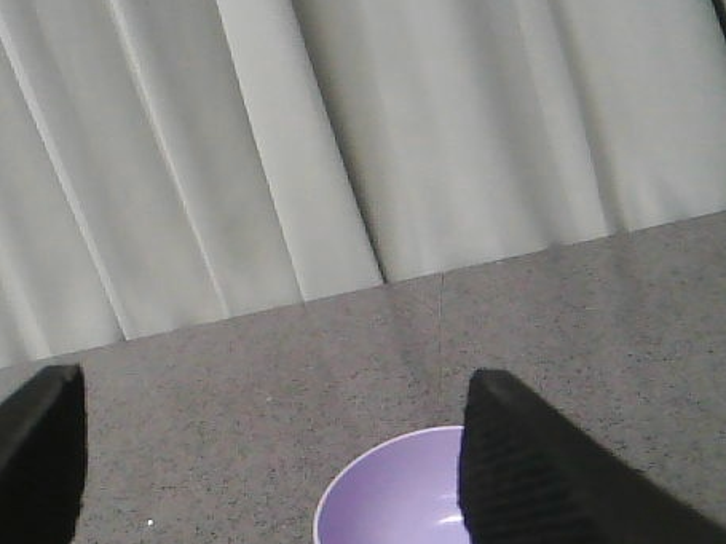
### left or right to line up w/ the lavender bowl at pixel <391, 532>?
Right

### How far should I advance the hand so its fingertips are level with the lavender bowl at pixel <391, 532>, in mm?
265 mm

